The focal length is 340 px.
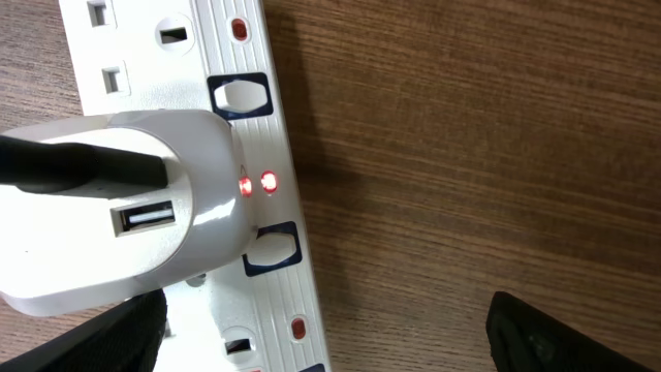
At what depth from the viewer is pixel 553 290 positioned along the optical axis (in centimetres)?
14.5

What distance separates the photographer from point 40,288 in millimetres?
78

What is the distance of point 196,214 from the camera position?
80 mm

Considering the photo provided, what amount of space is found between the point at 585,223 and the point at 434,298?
74 mm

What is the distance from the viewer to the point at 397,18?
0.455 ft

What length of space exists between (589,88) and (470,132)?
0.056 m

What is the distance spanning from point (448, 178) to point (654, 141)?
0.093 meters

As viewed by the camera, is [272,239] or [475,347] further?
[475,347]

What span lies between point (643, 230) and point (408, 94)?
0.120m

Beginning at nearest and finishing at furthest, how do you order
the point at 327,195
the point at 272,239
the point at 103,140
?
the point at 103,140 < the point at 272,239 < the point at 327,195

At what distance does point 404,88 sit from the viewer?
0.140 metres

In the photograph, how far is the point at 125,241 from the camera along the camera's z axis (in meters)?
0.079

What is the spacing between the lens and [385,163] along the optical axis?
0.459 feet

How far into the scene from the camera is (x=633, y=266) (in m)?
0.146

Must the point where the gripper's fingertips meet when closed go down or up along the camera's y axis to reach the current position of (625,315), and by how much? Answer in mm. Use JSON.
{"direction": "down", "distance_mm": 23}

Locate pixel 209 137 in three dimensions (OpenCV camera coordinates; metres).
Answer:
(-0.030, -0.012, 0.085)

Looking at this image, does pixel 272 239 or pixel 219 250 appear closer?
pixel 219 250

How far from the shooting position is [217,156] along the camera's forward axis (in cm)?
8.4

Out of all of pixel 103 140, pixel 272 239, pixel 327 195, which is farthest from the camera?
pixel 327 195

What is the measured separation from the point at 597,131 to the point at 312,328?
0.476 feet

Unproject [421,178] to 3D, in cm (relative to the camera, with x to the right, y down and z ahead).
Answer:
(4.0, -0.3, 14.1)

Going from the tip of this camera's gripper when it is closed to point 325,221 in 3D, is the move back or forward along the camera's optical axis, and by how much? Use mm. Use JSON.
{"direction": "forward", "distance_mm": 45}

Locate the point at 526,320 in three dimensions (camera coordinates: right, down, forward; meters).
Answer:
(0.046, 0.032, 0.077)

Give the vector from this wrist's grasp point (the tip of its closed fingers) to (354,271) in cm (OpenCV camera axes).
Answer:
(1.2, 0.1, 4.6)

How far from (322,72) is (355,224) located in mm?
64

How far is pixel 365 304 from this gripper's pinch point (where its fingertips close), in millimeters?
52

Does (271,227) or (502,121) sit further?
(502,121)
